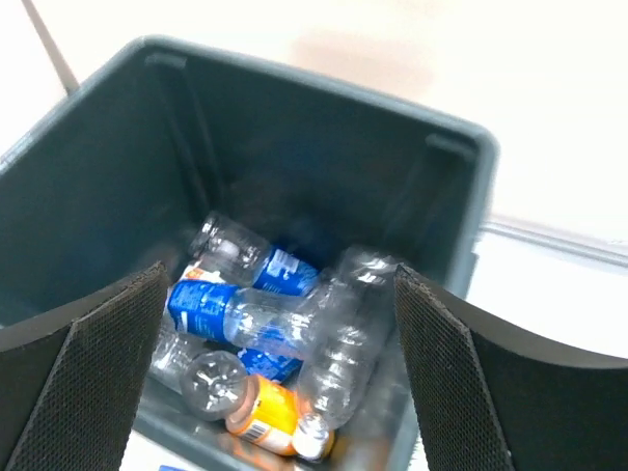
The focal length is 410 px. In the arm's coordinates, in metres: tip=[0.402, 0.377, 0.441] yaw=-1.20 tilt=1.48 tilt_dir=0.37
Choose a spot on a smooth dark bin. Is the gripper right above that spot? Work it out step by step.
Smooth dark bin: pixel (99, 169)
Where the gripper would land: (302, 414)
Gap right in the picture ≈ -0.173 m
Gap up in the picture ≈ 0.170 m
Picture right, in the arm's axes = (cos(yaw), sin(yaw)) = (cos(-1.20), sin(-1.20)) = (0.362, -0.932)
Picture up, in the arm's axes = (-sin(yaw), cos(yaw)) = (0.932, 0.362)
Move = gap right · picture right + gap up · picture up = -0.173 · (0.362, -0.932) + 0.170 · (0.932, 0.362) = (0.096, 0.223) m
New position = tip + move = (0.402, 0.377) + (0.096, 0.223) = (0.498, 0.600) m
Length of the move = √(0.096² + 0.223²) = 0.243 m
Lined up (within 0.02 m)? 0.243 ≥ 0.02, so no
